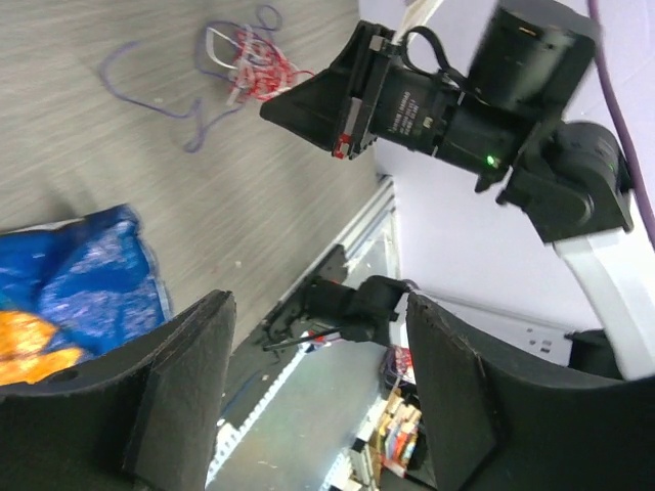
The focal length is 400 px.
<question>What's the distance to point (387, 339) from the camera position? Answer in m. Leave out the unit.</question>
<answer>0.513</answer>
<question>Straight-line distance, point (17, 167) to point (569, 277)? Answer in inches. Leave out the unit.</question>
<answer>30.7</answer>
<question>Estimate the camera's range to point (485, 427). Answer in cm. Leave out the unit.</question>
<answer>7.5</answer>
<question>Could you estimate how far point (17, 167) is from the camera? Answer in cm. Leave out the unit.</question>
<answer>26.0</answer>
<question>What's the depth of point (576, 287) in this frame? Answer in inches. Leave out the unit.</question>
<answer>27.9</answer>
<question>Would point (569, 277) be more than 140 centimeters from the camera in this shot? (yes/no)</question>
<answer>no</answer>
